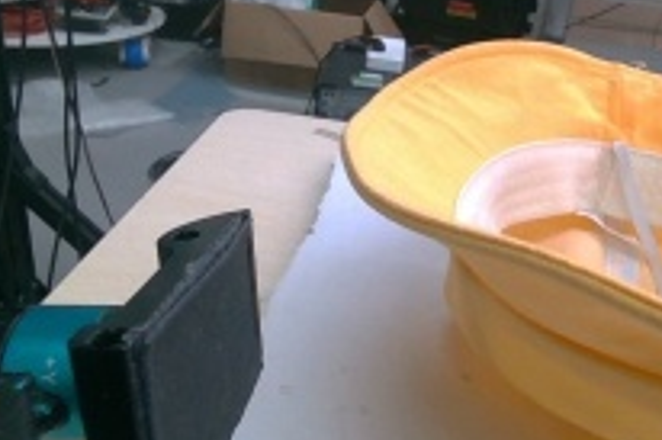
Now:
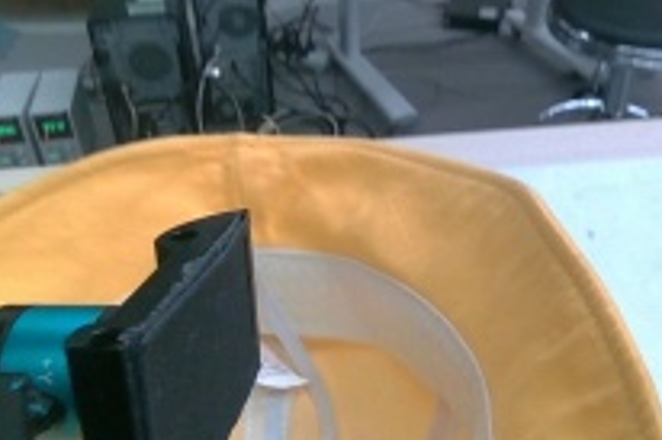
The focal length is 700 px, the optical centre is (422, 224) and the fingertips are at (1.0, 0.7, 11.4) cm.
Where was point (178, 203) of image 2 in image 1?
[577, 98]
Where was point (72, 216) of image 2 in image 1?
[482, 89]
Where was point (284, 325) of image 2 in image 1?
[639, 213]
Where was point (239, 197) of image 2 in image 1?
[616, 106]
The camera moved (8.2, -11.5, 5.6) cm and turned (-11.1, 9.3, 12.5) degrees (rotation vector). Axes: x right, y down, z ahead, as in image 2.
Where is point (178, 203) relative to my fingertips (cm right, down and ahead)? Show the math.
Match in image 1: (577, 98)
Lens distortion: small
Without the rotation = (577, 98) rotated by (11.1, -9.3, -12.5) degrees = (420, -64)
Parallax in y = -64 − 203 = -267 px
Pixels from centre = -64 − 224 = -288 px
Depth = (focal length × move down − pixels from centre × move ahead) ÷ parallax = (700 × (-11.5) − (-288) × 5.6) ÷ (-267) = (-8050 − (-1612.8)) ÷ (-267) = -6437.2 ÷ (-267) = 24.1 cm
Right of the camera = (x − centre x) × depth ÷ focal length = (178 − 422) × 24.1 ÷ 700 = -8.4 cm
Down from the camera = (y − centre y) × depth ÷ focal length = (203 − 224) × 24.1 ÷ 700 = -0.7 cm
From the fingertips = (right, down, depth) − fingertips = (-8.4, -0.7, 24.1) − (1.0, 0.7, 11.4) = (-9.4, -1.4, 12.7) cm
Would the fingertips close on that exact spot? no
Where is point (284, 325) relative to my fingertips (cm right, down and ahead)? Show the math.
Match in image 1: (639, 213)
Lens distortion: small
Without the rotation = (639, 213) rotated by (11.1, -9.3, -12.5) degrees = (502, 44)
Parallax in y = 44 − 325 = -281 px
Pixels from centre = 44 − 224 = -180 px
Depth = (focal length × move down − pixels from centre × move ahead) ÷ parallax = (700 × (-11.5) − (-180) × 5.6) ÷ (-281) = (-8050 − (-1008)) ÷ (-281) = -7042 ÷ (-281) = 25.1 cm
Right of the camera = (x − centre x) × depth ÷ focal length = (284 − 422) × 25.1 ÷ 700 = -4.9 cm
Down from the camera = (y − centre y) × depth ÷ focal length = (325 − 224) × 25.1 ÷ 700 = 3.6 cm
From the fingertips = (right, down, depth) − fingertips = (-4.9, 3.6, 25.1) − (1.0, 0.7, 11.4) = (-5.9, 2.9, 13.7) cm
Would the fingertips close on that exact spot? no
